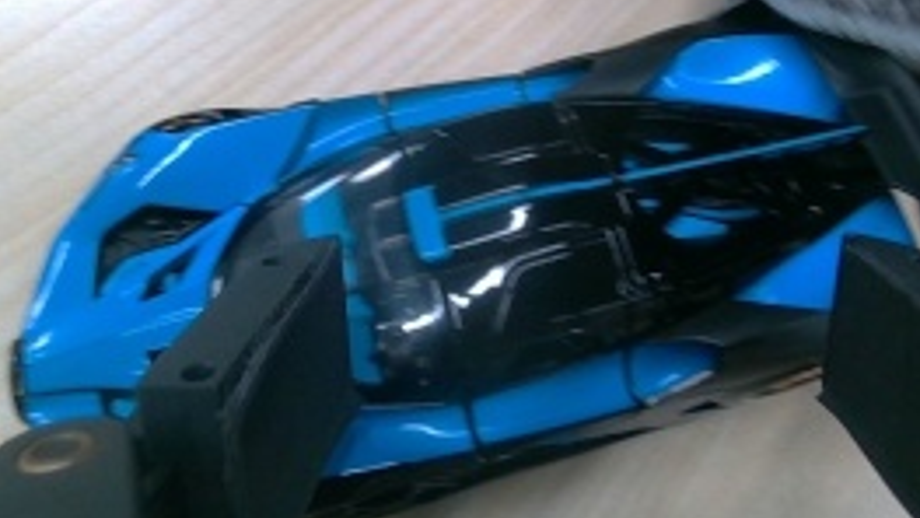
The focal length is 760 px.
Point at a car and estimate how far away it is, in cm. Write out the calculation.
Location: (589, 211)
Endpoints: (454, 85), (530, 463)
Apparent span = sqrt((530 - 454)^2 + (463 - 85)^2) = 386 px
Physical span: about 6.4 cm
Depth = focal length * physical span / apparent span = 760 * 6.4 / 386 = 12.6 cm
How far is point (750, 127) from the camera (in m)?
0.128
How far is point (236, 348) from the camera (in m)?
0.070
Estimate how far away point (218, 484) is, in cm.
6.5
